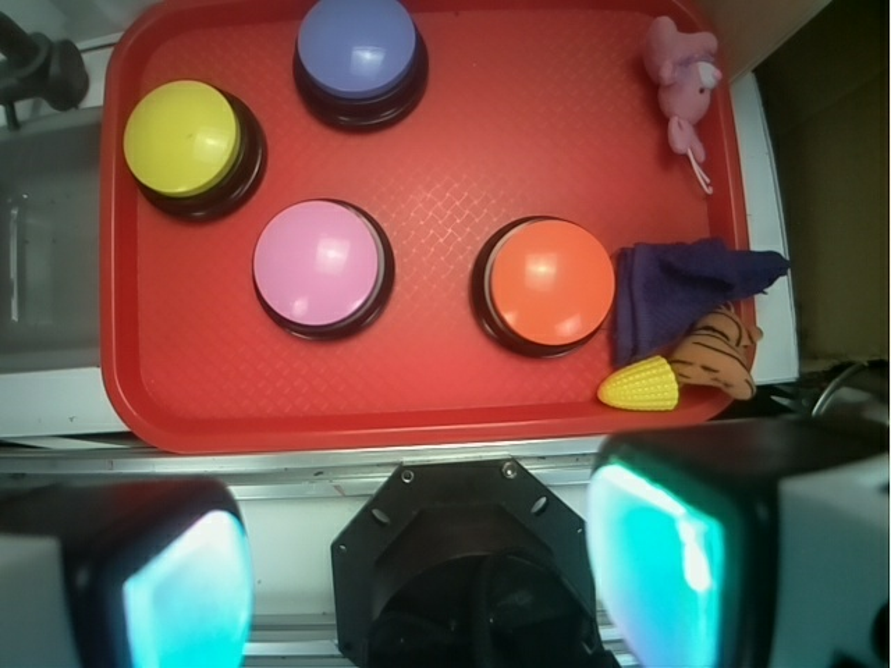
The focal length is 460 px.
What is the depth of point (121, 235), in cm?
28.6
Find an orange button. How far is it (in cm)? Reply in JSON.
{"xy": [553, 283], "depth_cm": 26.1}
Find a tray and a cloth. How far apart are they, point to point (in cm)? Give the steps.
Tray: pixel (557, 404), depth ≈ 29.3 cm
Cloth: pixel (675, 292), depth ≈ 27.5 cm
Gap in the image plane ≈ 9.8 cm
Depth gap = 29.3 − 27.5 = 1.8 cm
Straight-line distance = √(gap in the image plane² + depth gap²) = √(9.8² + 1.8²) = 10.0 cm
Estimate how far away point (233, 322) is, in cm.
29.3
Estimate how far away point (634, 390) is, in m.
0.274
